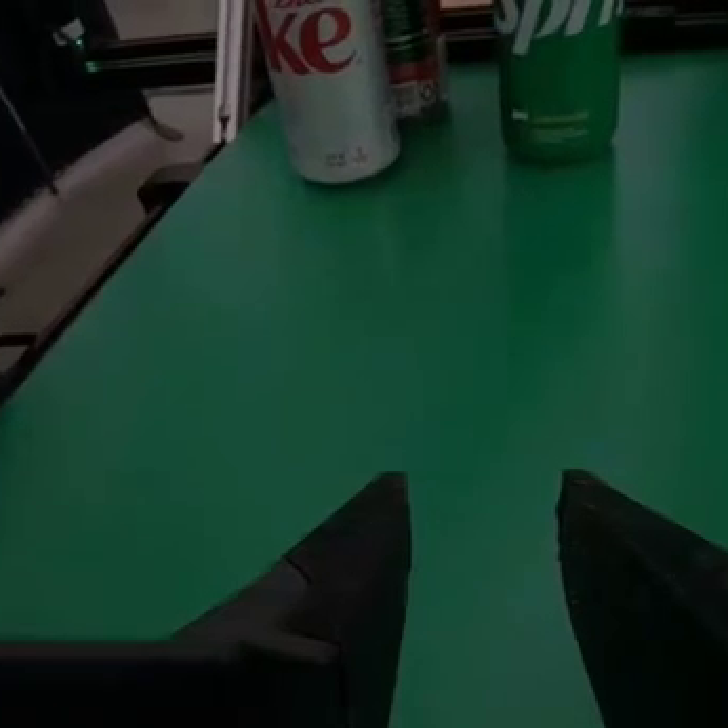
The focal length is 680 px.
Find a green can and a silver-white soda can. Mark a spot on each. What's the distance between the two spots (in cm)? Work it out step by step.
Green can: pixel (558, 93), depth ≈ 35.7 cm
Silver-white soda can: pixel (344, 97), depth ≈ 36.4 cm
Difference across the image ≈ 11.4 cm
Depth difference = 36.4 − 35.7 = 0.7 cm
Straight-line distance = √(difference across the image² + depth difference²) = √(11.4² + 0.7²) = 11.4 cm
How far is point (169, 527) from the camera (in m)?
0.25
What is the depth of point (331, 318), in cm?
32.1
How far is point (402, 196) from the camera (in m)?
0.39
